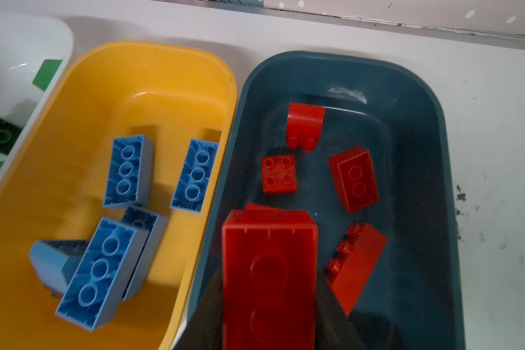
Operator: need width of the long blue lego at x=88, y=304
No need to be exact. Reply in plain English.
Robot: The long blue lego at x=88, y=304 has a width of 4cm.
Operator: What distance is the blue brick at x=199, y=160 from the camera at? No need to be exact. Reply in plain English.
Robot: The camera's distance to the blue brick at x=199, y=160 comes out to 23cm.
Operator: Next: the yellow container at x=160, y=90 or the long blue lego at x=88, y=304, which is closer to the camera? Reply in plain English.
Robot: Weighing the yellow container at x=160, y=90 against the long blue lego at x=88, y=304 for camera distance, the nearer is the long blue lego.
